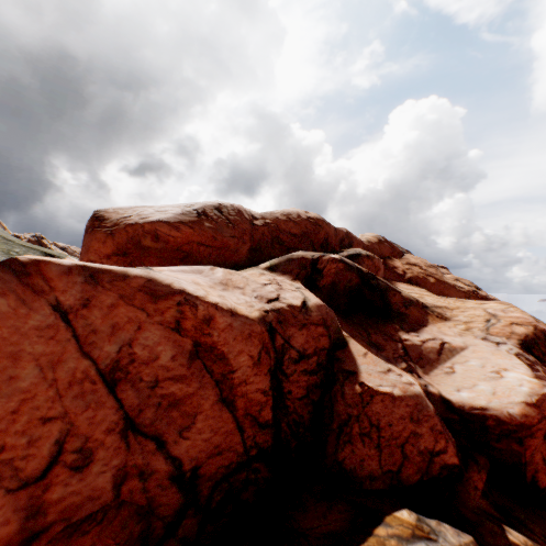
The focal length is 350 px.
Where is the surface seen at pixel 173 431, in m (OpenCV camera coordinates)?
(-3.71, 5.86, 12.98)

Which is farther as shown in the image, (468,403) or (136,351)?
(468,403)

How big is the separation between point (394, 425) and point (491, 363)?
763 cm

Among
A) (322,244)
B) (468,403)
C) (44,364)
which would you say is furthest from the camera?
(322,244)

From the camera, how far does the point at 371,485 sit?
13977 millimetres

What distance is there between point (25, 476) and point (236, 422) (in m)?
7.26

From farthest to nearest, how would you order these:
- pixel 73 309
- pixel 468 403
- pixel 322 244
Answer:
pixel 322 244 > pixel 468 403 > pixel 73 309

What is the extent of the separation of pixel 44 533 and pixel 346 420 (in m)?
11.0

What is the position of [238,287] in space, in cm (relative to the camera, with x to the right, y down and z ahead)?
(-181, 75, 1852)

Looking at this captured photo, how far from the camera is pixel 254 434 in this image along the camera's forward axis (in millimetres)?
14942

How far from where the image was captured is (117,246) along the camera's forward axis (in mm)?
23448

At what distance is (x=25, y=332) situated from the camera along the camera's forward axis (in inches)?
405

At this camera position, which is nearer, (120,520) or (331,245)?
(120,520)

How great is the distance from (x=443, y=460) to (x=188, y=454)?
1007 centimetres

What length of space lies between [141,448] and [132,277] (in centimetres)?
618

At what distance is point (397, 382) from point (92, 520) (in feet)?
40.4

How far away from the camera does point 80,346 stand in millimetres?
11374

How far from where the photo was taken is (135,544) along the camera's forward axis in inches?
433

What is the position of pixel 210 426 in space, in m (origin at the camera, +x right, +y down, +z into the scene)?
(-2.48, 6.06, 13.84)

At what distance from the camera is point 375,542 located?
441 inches

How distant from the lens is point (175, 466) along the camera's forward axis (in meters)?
12.9

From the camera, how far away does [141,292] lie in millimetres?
13548

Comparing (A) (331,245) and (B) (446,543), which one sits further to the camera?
(A) (331,245)
